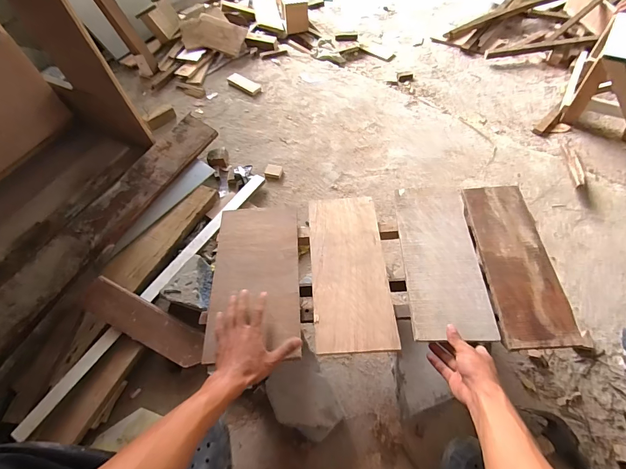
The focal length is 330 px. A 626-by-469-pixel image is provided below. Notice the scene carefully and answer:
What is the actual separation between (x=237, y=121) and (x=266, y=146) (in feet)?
0.631

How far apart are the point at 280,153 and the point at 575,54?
1.322 metres

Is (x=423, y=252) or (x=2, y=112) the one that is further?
(x=2, y=112)

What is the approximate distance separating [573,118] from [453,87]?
0.433 m

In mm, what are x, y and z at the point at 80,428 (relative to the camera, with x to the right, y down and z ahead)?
(-477, 399, 680)

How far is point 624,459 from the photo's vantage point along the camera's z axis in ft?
2.054

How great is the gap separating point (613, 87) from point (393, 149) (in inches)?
26.91

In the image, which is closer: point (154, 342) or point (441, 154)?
point (154, 342)

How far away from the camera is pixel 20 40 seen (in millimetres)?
1333

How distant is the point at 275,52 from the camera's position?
150.5 cm

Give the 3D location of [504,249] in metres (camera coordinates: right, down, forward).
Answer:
(0.386, 0.031, 0.668)

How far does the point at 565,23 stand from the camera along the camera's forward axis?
142.5 centimetres

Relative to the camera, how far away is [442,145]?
3.661 ft

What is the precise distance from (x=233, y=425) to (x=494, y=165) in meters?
1.037

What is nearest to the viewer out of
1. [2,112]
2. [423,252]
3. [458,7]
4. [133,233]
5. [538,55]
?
[423,252]

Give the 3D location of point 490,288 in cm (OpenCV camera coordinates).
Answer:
(33.9, 10.3, 63.1)

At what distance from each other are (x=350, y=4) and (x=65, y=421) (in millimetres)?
2108

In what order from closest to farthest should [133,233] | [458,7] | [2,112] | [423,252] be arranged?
[423,252], [133,233], [2,112], [458,7]

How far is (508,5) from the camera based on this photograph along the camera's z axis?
154.8 cm

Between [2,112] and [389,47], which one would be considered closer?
[2,112]

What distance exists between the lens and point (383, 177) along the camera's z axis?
1.066 m

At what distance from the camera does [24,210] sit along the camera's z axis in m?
0.980

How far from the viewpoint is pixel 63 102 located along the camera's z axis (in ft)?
3.748
